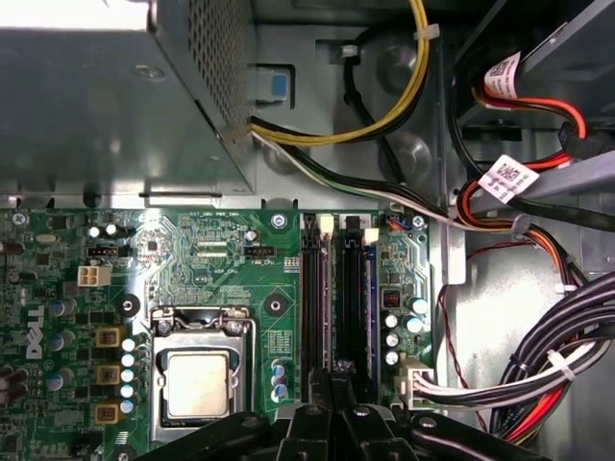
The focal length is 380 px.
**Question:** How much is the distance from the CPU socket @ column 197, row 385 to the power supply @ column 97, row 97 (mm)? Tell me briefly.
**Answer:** Estimated: 148mm.

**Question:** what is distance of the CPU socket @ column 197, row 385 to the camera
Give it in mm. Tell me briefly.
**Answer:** About 186mm from the camera.

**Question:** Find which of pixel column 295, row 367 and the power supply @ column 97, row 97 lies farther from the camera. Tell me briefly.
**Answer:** Pixel column 295, row 367 is the more distant one.

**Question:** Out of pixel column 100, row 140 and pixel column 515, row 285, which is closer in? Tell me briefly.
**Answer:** Should be pixel column 100, row 140.

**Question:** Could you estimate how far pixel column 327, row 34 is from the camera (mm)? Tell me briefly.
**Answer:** Looks like 217mm.

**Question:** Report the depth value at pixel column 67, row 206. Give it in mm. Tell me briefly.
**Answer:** It's 201mm away.

